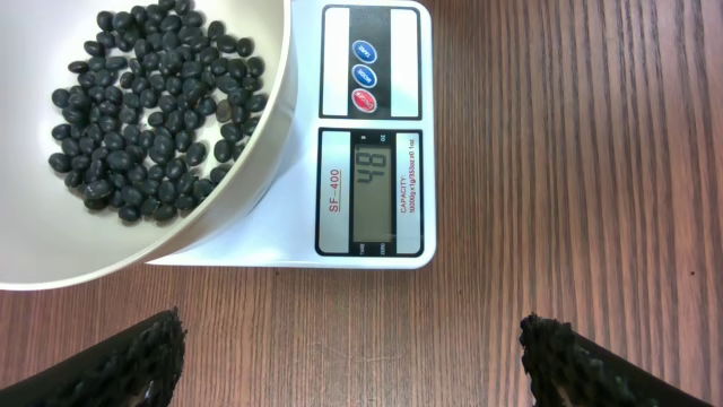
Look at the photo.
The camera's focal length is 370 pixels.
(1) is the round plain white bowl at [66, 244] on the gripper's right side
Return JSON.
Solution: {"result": false}
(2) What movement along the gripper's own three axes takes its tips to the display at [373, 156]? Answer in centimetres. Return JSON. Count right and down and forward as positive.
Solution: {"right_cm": 0.6, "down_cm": -0.9, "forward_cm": 11.6}
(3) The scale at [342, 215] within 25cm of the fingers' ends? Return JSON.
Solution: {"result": true}
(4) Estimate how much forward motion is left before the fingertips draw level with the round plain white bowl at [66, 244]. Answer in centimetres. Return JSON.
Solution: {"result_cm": 6.4}
